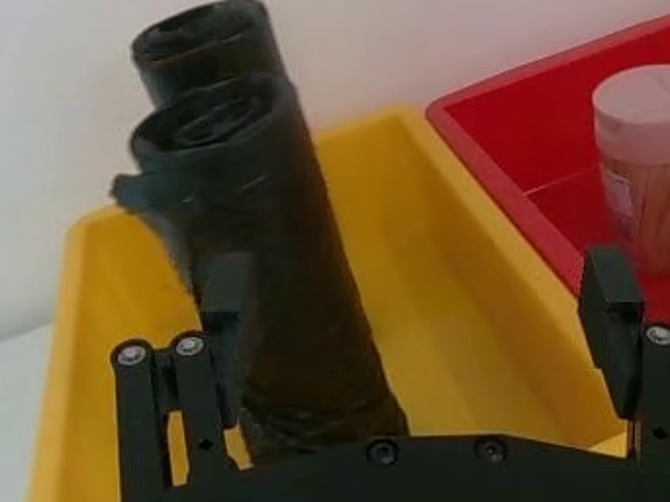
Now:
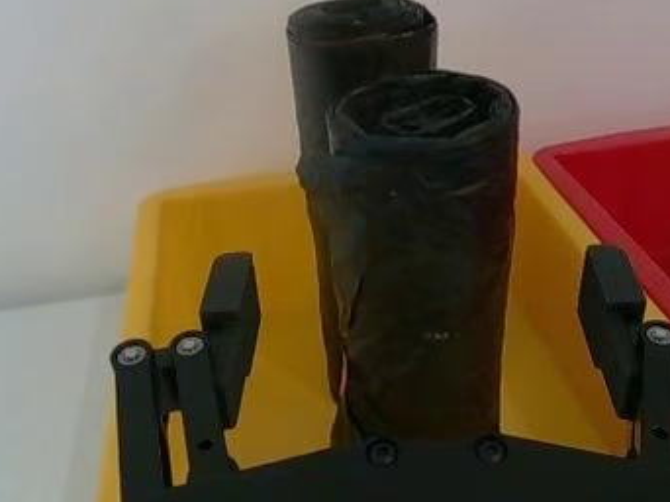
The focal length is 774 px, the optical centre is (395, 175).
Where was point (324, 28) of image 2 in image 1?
[160, 48]
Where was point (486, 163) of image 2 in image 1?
[265, 156]
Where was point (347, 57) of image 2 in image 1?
[185, 70]
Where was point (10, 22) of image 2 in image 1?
out of view
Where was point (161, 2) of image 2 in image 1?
[39, 43]
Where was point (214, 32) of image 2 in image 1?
[97, 59]
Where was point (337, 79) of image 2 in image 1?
[180, 91]
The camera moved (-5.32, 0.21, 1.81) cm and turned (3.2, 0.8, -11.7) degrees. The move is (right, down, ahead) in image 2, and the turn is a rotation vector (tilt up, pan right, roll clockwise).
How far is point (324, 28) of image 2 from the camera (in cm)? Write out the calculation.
Same point in image 1: (160, 48)
Lens distortion: small
Corrected for the turn = (160, 48) rotated by (-3.2, -0.8, 11.7) degrees = (177, 46)
Shift in x = 177 - 324 = -147 px
Pixels from centre = 177 - 395 = -218 px
Depth = (focal length * move right - pixels from centre * move ahead) / shift = (774 * (-5.32) - (-218) * 1.81) / (-147) = (-4117.68 - (-394.58)) / (-147) = -3723.1 / (-147) = 25.3 cm
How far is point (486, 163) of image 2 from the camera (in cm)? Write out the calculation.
Same point in image 1: (265, 156)
Lens distortion: small
Corrected for the turn = (265, 156) rotated by (-3.2, -0.8, 11.7) degrees = (256, 172)
Shift in x = 256 - 486 = -230 px
Pixels from centre = 256 - 395 = -139 px
Depth = (focal length * move right - pixels from centre * move ahead) / shift = (774 * (-5.32) - (-139) * 1.81) / (-230) = (-4117.68 - (-251.59)) / (-230) = -3866.09 / (-230) = 16.8 cm
